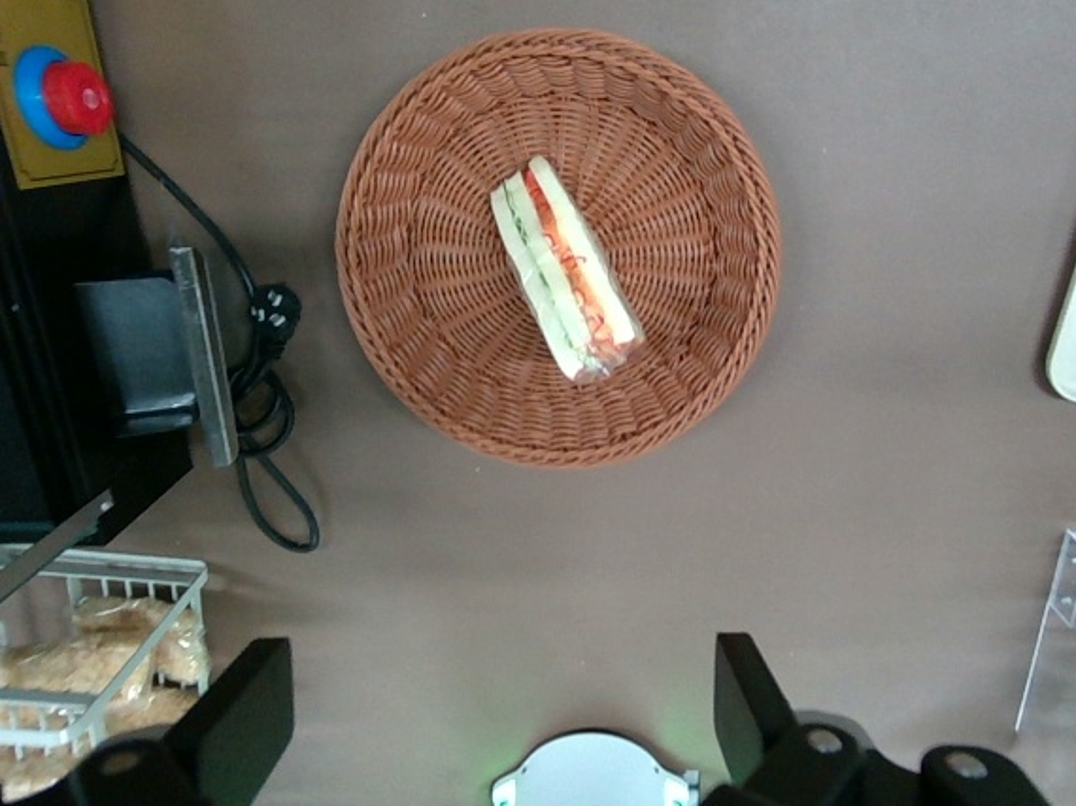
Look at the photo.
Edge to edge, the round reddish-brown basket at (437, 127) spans 29.1 centimetres.
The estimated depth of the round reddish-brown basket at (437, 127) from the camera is 48.3 centimetres.
